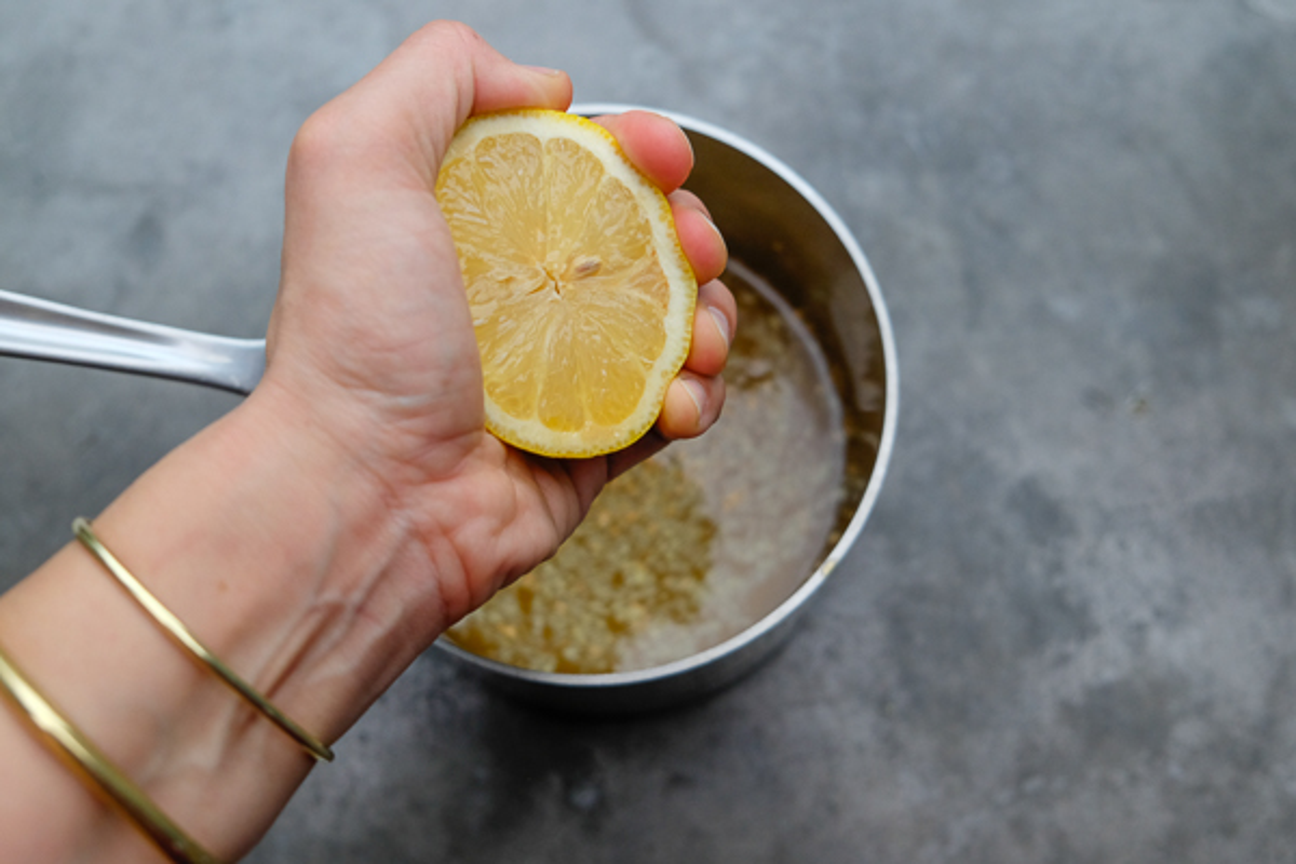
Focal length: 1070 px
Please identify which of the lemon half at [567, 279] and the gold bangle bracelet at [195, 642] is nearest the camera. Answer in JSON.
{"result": "gold bangle bracelet"}
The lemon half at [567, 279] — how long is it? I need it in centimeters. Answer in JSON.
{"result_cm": 7.0}
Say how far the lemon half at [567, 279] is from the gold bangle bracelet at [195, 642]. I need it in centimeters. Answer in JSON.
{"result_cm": 9.6}
